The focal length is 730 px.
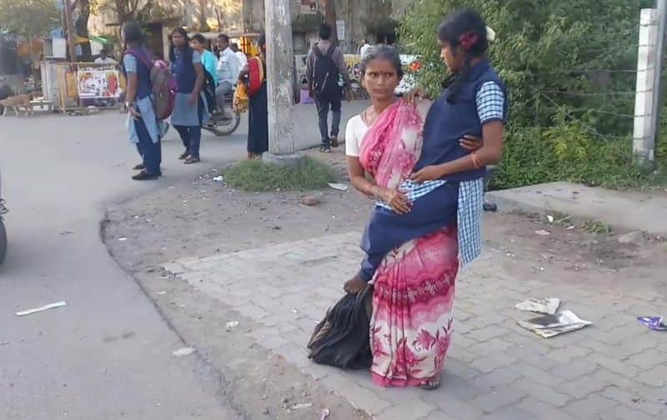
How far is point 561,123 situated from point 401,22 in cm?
304

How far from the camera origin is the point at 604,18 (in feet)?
28.2

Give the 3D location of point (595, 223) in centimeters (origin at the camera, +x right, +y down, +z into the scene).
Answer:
(227, 12, 629)

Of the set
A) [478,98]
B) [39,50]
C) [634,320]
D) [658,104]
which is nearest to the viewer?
[478,98]

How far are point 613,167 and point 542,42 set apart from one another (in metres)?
1.63

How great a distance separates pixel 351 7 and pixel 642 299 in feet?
67.5

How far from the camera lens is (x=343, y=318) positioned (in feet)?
11.6

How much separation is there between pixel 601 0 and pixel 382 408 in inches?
282

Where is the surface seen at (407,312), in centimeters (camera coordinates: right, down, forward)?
(33, 46, 321)

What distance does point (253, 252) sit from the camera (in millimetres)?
5750

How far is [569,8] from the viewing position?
8.52 metres

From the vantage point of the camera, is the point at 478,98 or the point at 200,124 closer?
the point at 478,98

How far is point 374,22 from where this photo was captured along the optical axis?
2441cm

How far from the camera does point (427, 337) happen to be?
10.7 feet

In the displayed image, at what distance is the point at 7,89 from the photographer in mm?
17562

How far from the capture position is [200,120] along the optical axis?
10.1 meters

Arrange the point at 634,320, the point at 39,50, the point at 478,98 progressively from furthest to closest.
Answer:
the point at 39,50, the point at 634,320, the point at 478,98

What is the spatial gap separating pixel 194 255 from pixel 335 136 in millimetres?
5552

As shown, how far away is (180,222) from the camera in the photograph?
6852mm

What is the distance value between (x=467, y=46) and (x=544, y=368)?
5.59 ft

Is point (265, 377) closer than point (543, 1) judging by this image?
Yes

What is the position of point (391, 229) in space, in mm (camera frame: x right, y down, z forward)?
(251, 85, 3145)

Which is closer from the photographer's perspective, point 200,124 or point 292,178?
point 292,178
